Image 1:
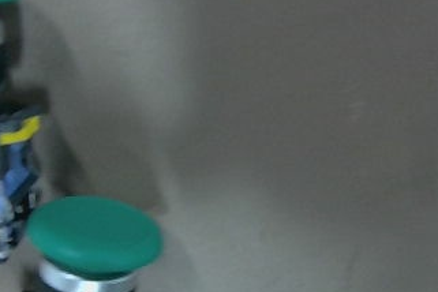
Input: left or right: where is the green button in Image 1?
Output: Left.
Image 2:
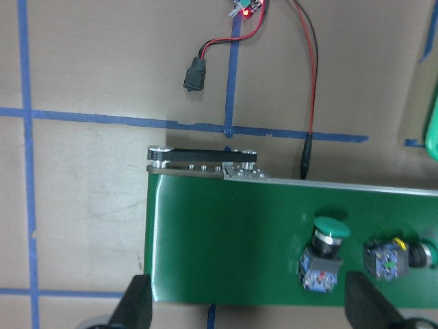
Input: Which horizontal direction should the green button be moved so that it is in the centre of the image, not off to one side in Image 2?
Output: Left.
